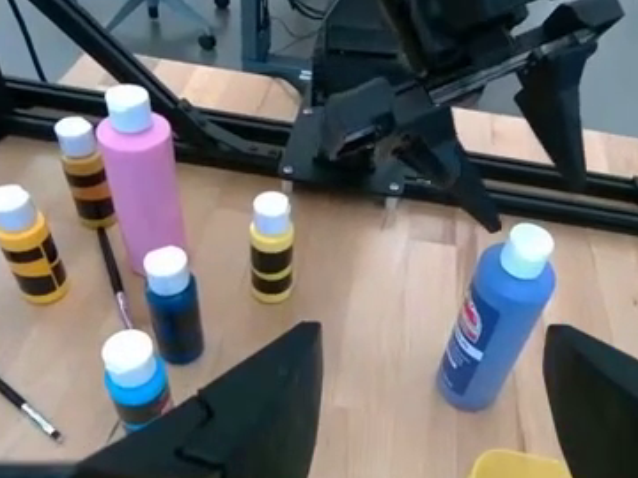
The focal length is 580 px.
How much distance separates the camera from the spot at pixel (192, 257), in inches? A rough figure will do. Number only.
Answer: 21
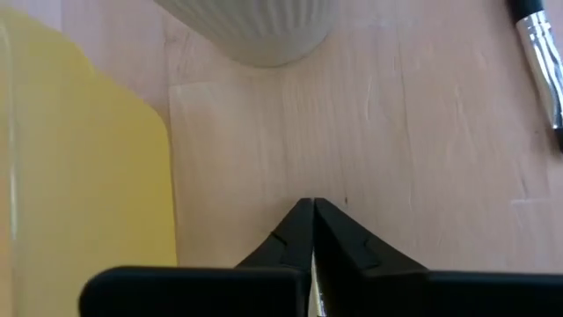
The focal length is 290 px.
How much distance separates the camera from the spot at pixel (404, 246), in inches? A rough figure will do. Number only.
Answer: 4
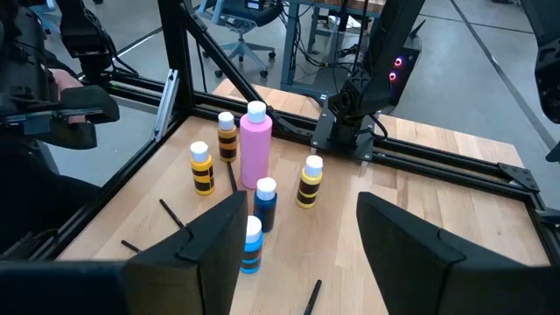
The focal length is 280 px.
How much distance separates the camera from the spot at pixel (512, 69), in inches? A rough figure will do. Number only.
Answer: 121
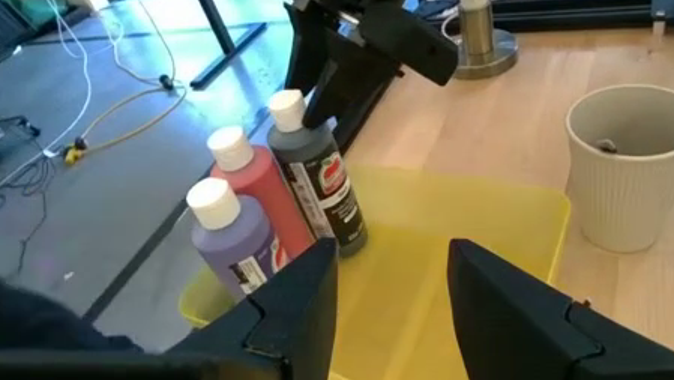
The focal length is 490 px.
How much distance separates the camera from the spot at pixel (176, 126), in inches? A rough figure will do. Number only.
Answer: 102
